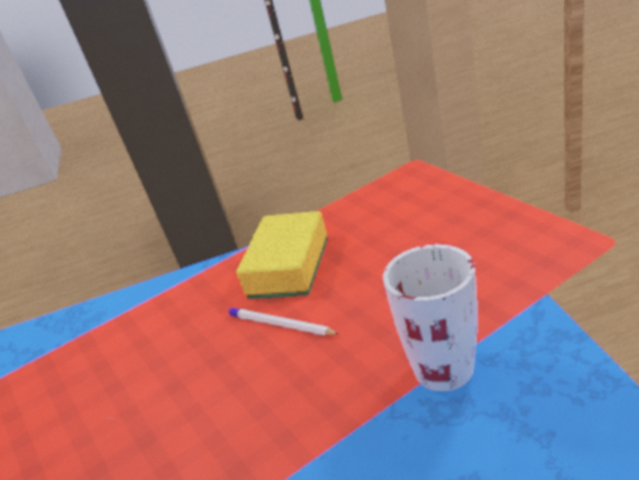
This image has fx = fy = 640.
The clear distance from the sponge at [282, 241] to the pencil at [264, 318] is 2.1 cm.
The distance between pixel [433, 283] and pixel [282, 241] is 22.5 cm.
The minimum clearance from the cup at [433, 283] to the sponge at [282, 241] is 15.6 cm.
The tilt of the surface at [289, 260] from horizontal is 2 degrees.
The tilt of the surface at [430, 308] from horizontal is 89 degrees.
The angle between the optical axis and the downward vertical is 59 degrees.
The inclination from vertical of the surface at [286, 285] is 1 degree.
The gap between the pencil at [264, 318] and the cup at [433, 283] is 8.6 cm.
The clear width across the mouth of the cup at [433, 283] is 6.3 cm.
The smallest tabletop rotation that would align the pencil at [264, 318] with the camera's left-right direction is 31 degrees.
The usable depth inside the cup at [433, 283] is 10.3 cm.
